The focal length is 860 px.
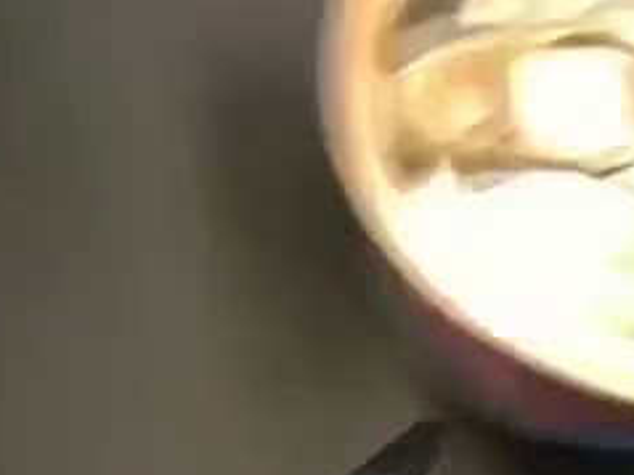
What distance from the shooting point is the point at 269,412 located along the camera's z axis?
14.4 centimetres

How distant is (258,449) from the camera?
141mm

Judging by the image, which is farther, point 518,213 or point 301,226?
point 301,226

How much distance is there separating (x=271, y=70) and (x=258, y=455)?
0.08 meters

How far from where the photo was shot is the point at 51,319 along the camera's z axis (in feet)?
0.53

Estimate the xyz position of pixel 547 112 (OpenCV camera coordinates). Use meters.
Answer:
(0.030, -0.016, 0.111)

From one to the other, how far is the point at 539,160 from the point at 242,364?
0.07m

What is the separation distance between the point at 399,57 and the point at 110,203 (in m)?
0.07

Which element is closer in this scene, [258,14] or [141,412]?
[141,412]

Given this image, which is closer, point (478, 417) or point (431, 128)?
point (431, 128)

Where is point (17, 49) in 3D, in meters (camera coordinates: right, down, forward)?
(-0.058, -0.037, 0.194)

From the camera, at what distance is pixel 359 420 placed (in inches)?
5.51

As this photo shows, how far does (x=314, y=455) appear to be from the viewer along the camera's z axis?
139mm

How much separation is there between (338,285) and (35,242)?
56 mm

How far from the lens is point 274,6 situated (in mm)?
188

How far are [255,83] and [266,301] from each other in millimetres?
48

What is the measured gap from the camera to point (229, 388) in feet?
0.48

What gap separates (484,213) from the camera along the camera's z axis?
10.7cm

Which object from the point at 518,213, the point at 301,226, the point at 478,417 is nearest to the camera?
the point at 518,213

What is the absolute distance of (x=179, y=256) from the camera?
6.39 inches

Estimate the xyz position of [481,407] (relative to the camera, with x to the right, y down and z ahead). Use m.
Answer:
(0.026, 0.027, 0.135)

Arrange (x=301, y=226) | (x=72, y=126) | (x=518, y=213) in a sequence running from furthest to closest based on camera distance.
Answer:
(x=72, y=126), (x=301, y=226), (x=518, y=213)

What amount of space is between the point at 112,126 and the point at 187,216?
0.088ft
